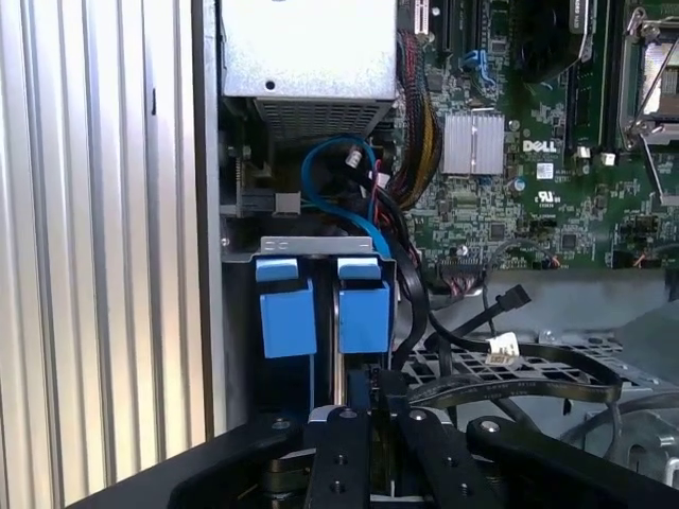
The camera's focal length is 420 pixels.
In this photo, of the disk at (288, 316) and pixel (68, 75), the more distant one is pixel (68, 75).
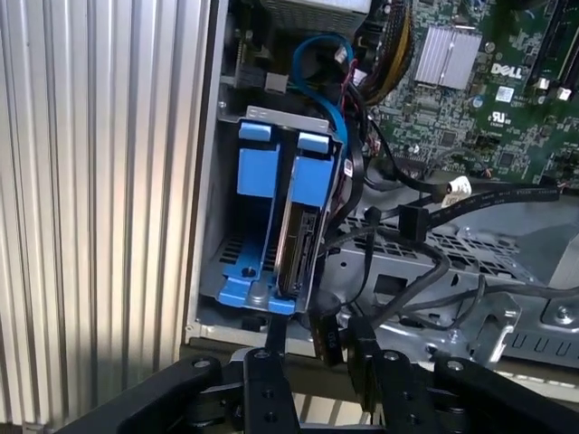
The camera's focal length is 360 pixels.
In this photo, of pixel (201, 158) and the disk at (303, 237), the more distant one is the disk at (303, 237).
